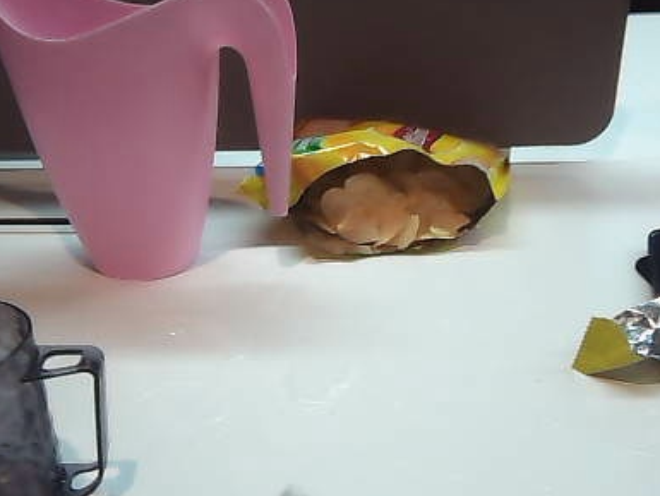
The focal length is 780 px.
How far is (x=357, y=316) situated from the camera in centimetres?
53.2

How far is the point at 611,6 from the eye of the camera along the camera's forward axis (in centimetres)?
68.3

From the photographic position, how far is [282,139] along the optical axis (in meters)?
0.536

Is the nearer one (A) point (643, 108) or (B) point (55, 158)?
(B) point (55, 158)

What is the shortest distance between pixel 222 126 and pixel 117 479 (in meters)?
0.444

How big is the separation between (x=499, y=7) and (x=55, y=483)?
0.534m

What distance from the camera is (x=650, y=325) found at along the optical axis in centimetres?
45.1

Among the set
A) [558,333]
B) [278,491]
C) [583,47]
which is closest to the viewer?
[278,491]

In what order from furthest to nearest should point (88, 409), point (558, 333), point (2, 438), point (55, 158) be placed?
point (55, 158) → point (558, 333) → point (88, 409) → point (2, 438)

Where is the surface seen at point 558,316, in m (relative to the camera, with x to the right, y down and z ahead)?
(0.152, 0.046, 0.521)

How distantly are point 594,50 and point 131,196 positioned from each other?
0.429 metres

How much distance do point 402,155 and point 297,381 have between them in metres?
0.247

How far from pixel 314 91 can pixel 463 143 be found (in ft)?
0.533

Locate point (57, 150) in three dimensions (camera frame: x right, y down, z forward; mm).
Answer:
(-188, -67, 539)

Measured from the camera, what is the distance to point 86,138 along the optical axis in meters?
0.525

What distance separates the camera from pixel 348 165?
2.074ft

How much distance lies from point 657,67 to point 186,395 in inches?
35.20

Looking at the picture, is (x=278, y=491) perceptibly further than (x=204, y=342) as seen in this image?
No

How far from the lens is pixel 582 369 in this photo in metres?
0.464

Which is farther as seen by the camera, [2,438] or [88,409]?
[88,409]

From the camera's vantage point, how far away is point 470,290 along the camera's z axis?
55.7 centimetres

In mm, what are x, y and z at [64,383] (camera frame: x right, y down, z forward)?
(-162, 83, 474)

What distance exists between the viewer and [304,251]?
62.6cm
